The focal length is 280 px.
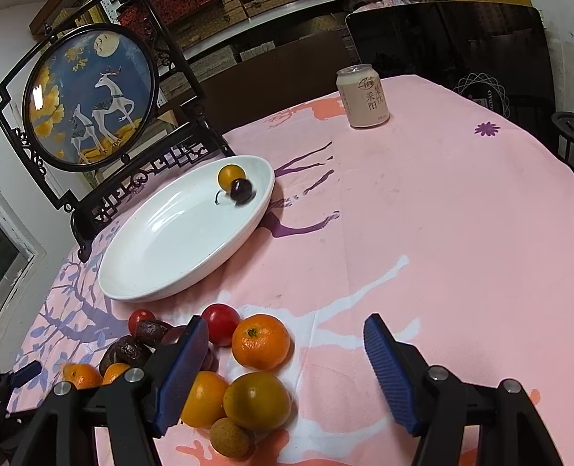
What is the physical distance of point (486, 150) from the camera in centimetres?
22.6

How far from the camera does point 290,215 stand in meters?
0.28

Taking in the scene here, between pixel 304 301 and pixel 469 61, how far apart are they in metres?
2.39

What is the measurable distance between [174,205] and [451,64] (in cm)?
237.8

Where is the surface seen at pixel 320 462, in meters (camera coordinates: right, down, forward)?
(0.018, 0.121, 0.108)

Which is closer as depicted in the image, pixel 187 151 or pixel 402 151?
pixel 402 151

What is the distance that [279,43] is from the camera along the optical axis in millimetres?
1006

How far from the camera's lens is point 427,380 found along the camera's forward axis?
0.221 feet

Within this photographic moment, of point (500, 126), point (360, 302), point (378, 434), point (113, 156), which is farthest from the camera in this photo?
point (113, 156)

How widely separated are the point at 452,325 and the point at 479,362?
0.096 ft

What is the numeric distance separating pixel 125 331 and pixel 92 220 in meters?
0.39

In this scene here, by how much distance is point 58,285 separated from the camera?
434 mm

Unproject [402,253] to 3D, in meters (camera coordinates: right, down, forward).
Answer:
(0.084, 0.014, 0.190)

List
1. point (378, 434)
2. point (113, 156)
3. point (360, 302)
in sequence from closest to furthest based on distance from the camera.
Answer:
point (378, 434)
point (360, 302)
point (113, 156)

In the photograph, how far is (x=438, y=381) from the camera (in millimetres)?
66

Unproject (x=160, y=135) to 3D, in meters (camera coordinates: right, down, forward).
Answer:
(-0.601, -0.471, 1.164)

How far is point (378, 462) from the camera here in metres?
0.10

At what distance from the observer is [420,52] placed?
1.78 metres

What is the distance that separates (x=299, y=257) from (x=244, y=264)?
0.179 feet

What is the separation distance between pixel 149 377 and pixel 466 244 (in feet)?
0.67

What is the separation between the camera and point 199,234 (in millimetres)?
318

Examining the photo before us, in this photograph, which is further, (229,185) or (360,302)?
(229,185)

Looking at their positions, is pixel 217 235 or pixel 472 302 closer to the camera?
pixel 472 302
